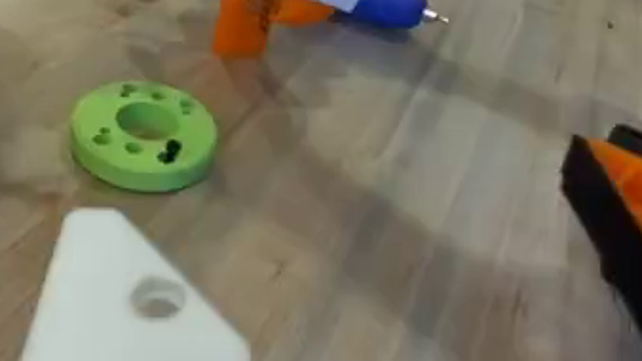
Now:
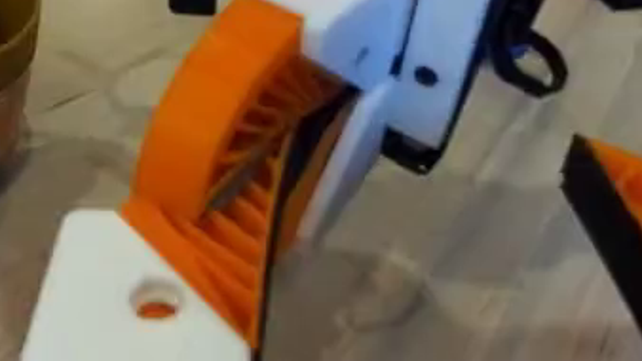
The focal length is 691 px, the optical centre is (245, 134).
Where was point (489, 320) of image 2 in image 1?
[408, 291]
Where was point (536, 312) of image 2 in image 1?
[452, 277]
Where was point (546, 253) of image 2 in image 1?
[456, 216]
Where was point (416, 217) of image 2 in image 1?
[329, 197]
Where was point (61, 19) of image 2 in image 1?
out of view
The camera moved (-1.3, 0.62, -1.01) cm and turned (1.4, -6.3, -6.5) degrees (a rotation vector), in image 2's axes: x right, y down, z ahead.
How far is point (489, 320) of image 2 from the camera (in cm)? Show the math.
In image 1: (408, 291)
Lens distortion: small
With the camera's turn undone = (408, 291) rotated by (-1.4, 6.3, 6.5) degrees = (471, 337)
Shift in x = 471 − 489 = -18 px
Pixels from centre = 471 − 245 = 226 px
Depth = (focal length × move right − pixels from centre × move ahead) / shift = (691 × (-1.3) − 226 × (-1.01)) / (-18) = (-898.3 − (-228.26)) / (-18) = -670.04 / (-18) = 37.2 cm
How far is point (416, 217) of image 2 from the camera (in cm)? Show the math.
In image 1: (329, 197)
Lens distortion: small
With the camera's turn undone = (329, 197) rotated by (-1.4, 6.3, 6.5) degrees = (399, 229)
Shift in x = 399 − 416 = -17 px
Pixels from centre = 399 − 245 = 154 px
Depth = (focal length × move right − pixels from centre × move ahead) / shift = (691 × (-1.3) − 154 × (-1.01)) / (-17) = (-898.3 − (-155.54)) / (-17) = -742.76 / (-17) = 43.7 cm
